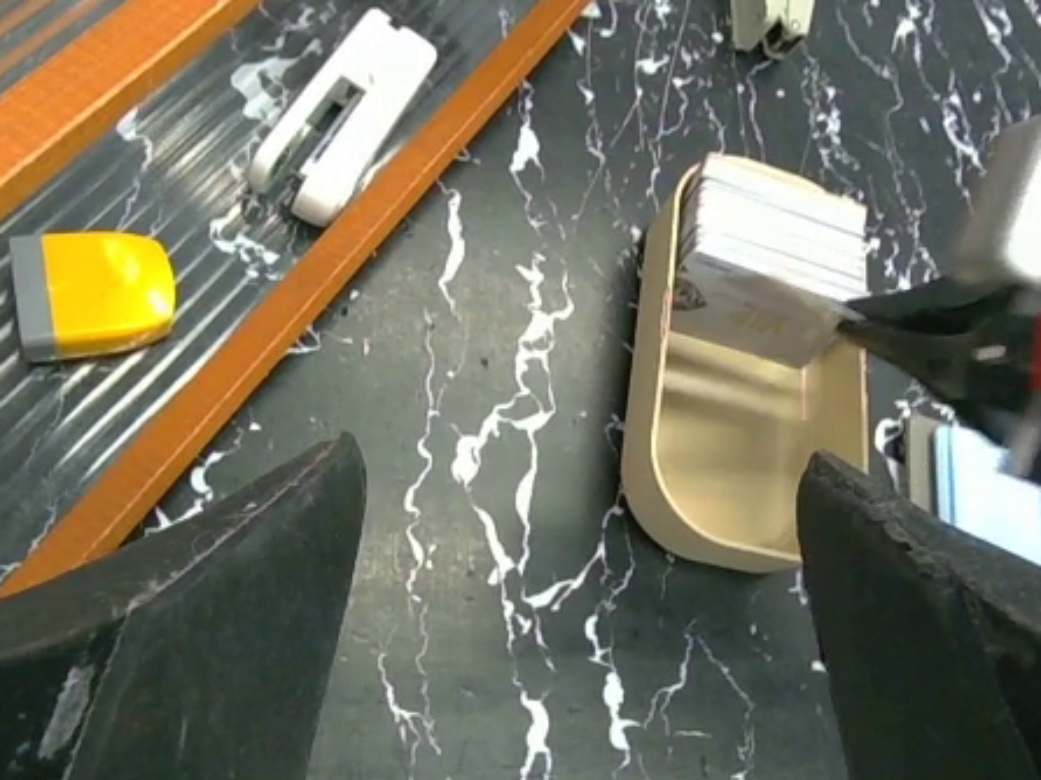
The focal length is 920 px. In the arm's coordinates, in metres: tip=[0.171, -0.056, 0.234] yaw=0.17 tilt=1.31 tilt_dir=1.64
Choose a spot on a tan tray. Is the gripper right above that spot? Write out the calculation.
Tan tray: pixel (727, 426)
Where the gripper would land: (376, 634)
Gap right in the picture: about 0.151 m
Gap up in the picture: about 0.100 m
Picture right, in the arm's axes = (cos(yaw), sin(yaw)) = (cos(0.17), sin(0.17)) = (0.986, 0.169)
Picture up, in the arm's axes = (-sin(yaw), cos(yaw)) = (-0.169, 0.986)
Move = gap right * picture right + gap up * picture up = 0.151 * (0.986, 0.169) + 0.100 * (-0.169, 0.986) = (0.132, 0.124) m
Goal = tip + move = (0.171, -0.056) + (0.132, 0.124) = (0.303, 0.068) m
Distance to move = sqrt(0.132^2 + 0.124^2) = 0.181 m
Lined up (within 0.02 m)? 0.181 >= 0.02, so no
